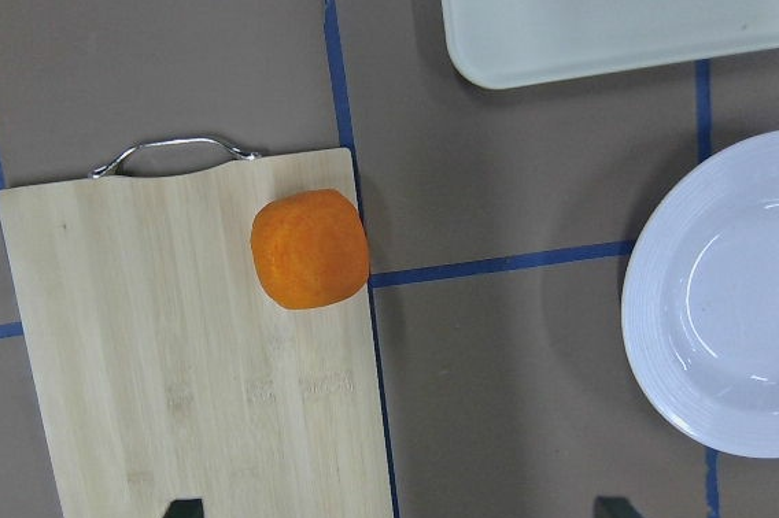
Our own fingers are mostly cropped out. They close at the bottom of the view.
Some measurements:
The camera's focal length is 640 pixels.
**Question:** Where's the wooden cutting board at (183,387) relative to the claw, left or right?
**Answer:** Left

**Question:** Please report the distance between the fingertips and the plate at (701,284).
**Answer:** 14.4 inches

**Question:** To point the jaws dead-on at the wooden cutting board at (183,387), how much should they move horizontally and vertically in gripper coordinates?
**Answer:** 5.0 inches left, 1.8 inches down

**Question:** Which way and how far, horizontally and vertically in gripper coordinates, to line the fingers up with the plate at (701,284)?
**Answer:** 9.1 inches right, 1.1 inches up

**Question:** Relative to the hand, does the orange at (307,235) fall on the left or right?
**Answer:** Left

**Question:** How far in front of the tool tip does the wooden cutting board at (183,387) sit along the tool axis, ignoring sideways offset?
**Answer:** 11.2 inches

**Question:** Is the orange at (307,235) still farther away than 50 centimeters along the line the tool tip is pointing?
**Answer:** Nope

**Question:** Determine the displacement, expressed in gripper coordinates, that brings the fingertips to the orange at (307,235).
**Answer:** 1.4 inches left, 2.5 inches up, 8.2 inches forward

